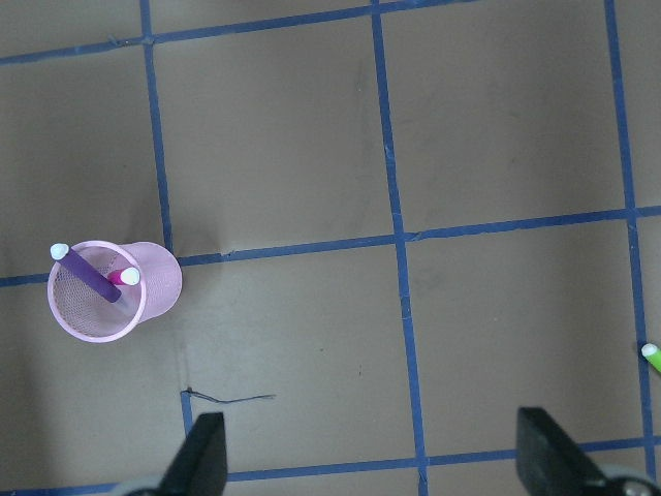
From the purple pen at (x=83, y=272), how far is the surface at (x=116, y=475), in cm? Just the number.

25.6

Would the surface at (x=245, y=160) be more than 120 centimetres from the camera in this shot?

no

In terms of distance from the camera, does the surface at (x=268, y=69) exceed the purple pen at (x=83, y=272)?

yes

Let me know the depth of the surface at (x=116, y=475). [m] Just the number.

0.528

